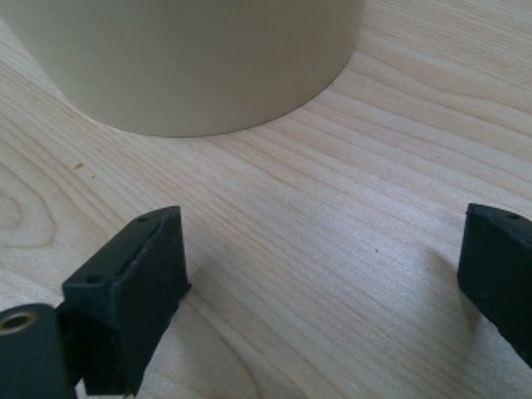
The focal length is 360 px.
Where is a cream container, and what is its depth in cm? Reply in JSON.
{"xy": [188, 57], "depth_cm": 9.8}
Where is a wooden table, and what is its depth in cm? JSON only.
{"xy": [404, 142], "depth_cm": 12.6}
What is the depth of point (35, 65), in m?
0.146
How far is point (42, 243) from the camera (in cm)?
10.8
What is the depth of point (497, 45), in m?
0.150
